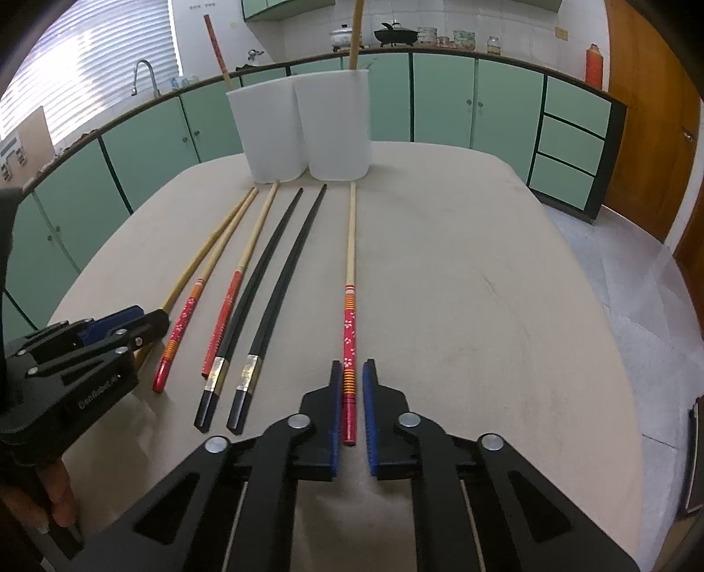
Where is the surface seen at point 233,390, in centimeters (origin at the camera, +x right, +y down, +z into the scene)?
(-6.1, 4.6, 12.3)

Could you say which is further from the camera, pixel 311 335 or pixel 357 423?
pixel 311 335

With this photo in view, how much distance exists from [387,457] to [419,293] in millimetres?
107

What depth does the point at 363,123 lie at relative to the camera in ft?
0.75

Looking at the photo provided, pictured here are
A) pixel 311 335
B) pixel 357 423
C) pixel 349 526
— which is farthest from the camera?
pixel 311 335

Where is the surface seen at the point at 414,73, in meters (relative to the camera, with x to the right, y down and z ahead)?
(0.347, -1.260, 1.082)

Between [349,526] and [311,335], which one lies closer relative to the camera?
[349,526]

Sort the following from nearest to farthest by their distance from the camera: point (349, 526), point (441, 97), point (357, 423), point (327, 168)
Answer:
1. point (349, 526)
2. point (357, 423)
3. point (327, 168)
4. point (441, 97)

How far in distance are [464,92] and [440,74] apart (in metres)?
0.16

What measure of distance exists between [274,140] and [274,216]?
96 millimetres

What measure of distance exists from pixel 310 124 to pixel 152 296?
0.22 m

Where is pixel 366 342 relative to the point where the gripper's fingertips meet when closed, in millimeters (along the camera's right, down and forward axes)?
(6, -14, 8)

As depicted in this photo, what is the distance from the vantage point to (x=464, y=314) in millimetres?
144

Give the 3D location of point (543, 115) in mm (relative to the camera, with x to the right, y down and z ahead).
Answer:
(963, -929, 861)

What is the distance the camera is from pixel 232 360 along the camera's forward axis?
5.34 inches

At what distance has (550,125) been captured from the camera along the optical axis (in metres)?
0.87

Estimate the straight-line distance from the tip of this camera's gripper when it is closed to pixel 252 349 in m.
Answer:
0.06

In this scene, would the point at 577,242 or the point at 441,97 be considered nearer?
the point at 577,242

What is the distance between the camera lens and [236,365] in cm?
13.3

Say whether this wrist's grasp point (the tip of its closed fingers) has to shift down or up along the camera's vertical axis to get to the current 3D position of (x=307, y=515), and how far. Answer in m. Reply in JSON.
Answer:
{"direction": "down", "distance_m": 0.051}

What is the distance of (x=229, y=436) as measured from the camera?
4.19 inches

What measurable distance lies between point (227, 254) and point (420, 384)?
174 mm

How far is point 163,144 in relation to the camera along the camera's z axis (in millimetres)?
1000

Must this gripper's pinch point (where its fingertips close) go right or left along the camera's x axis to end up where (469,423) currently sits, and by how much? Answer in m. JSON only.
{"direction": "right", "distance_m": 0.051}

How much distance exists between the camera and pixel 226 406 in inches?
4.60

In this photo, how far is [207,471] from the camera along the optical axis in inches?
2.06

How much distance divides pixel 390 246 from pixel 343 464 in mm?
144
